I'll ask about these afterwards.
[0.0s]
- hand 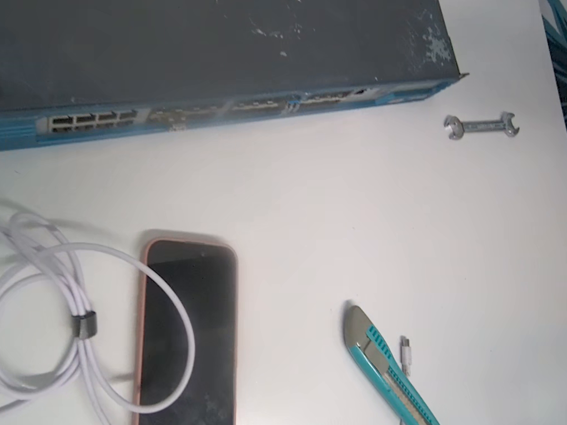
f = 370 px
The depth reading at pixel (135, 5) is 24.5 centimeters.
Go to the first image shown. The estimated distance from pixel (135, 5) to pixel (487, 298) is 46.2 centimeters.
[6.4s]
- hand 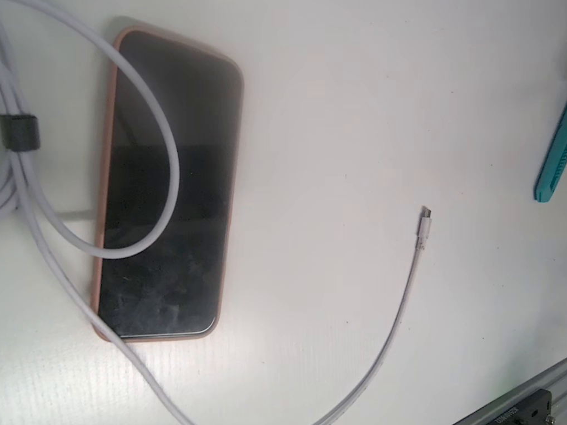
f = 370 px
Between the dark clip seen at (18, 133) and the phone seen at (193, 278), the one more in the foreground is the dark clip.
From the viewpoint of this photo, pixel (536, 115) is 46.2 centimeters away.
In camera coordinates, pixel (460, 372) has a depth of 40.5 centimeters.
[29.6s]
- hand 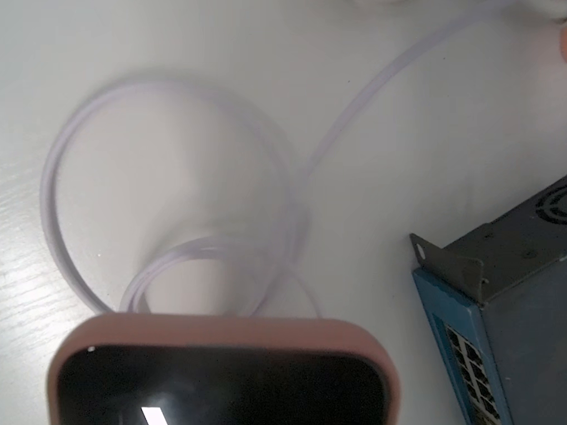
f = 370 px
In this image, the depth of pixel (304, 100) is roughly 17.5 centimeters.
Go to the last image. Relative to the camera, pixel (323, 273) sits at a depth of 20.1 centimeters.
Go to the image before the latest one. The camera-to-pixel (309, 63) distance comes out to 26.2 centimeters.
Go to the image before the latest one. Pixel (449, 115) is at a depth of 36.4 centimeters.
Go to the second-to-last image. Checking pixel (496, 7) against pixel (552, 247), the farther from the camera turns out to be pixel (552, 247).
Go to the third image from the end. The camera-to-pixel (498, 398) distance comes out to 45.1 centimeters.
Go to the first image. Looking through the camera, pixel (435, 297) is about 42.6 centimeters away.
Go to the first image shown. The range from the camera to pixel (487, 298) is 47.7 centimeters.
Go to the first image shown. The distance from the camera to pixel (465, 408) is 41.7 centimeters.
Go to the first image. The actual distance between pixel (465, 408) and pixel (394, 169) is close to 24.8 centimeters.
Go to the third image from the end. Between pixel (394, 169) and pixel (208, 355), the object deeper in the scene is pixel (394, 169).
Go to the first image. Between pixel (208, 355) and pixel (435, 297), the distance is 27.1 centimeters.
